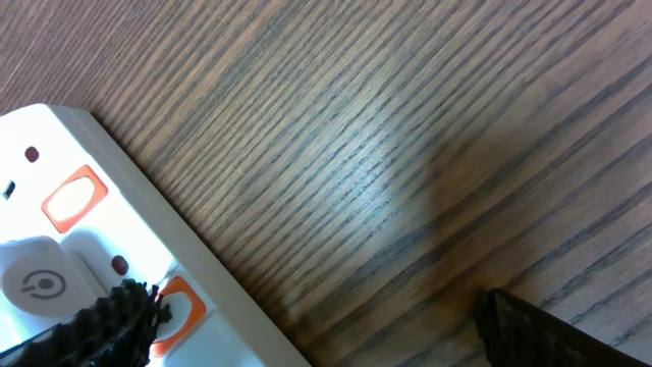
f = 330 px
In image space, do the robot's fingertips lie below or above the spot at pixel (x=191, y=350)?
above
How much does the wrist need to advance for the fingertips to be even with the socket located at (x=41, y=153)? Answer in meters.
0.042 meters
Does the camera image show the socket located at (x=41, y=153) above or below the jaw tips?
above
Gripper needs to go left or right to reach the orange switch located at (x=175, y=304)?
left
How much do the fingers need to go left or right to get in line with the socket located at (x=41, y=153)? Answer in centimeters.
10.4 centimeters left
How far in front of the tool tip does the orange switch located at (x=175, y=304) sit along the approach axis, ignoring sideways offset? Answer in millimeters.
9 millimeters
